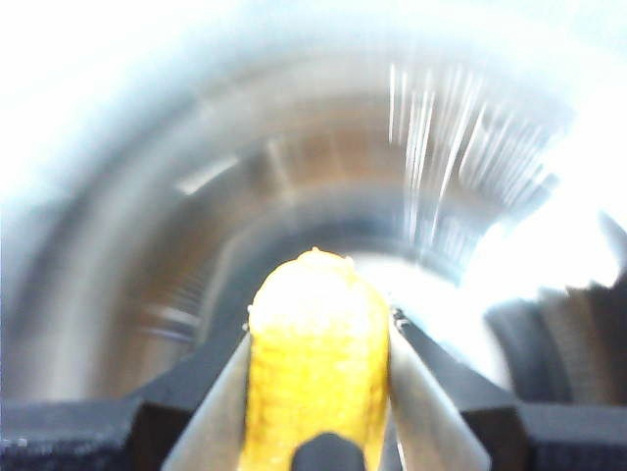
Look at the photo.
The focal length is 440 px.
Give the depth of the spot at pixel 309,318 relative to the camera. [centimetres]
10.4
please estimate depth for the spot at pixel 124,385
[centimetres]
17.2
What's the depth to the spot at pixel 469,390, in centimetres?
8.7
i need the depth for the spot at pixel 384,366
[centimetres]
11.0
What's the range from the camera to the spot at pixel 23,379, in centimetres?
14.8
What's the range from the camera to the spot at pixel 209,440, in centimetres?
9.1
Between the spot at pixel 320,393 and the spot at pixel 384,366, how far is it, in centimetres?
2.0
